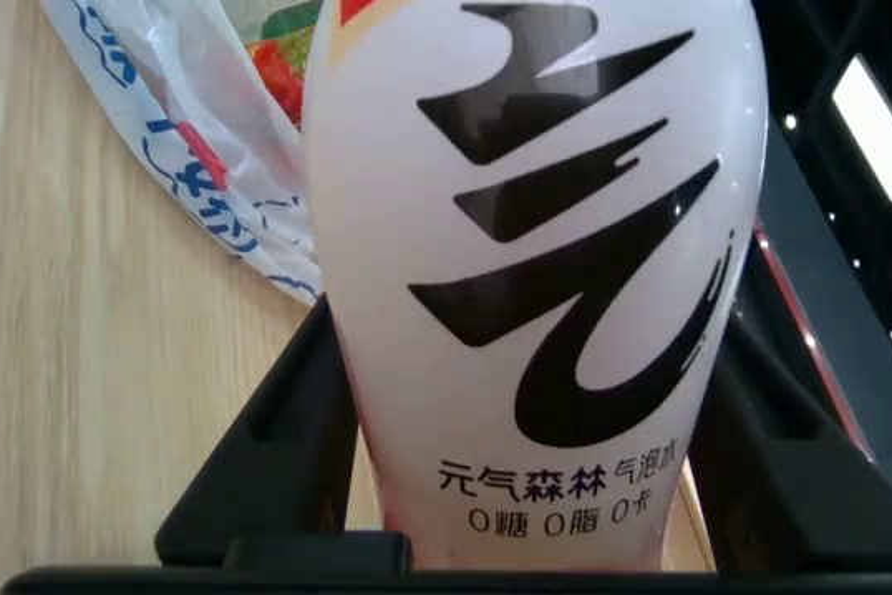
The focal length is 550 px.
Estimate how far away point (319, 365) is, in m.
0.095
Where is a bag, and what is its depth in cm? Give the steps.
Location: (206, 130)
Edge pixels: (148, 169), (271, 94)
Span in pixels = √((271 − 148)² + (169 − 94)²) = 144 px
Physical span ≈ 5.1 cm
Depth = focal length × physical span ÷ span in pixels = 550 × 5.1 ÷ 144 = 19.5 cm
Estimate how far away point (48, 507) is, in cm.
11.8
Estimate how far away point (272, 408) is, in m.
0.086
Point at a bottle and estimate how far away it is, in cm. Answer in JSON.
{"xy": [534, 131], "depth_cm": 5.8}
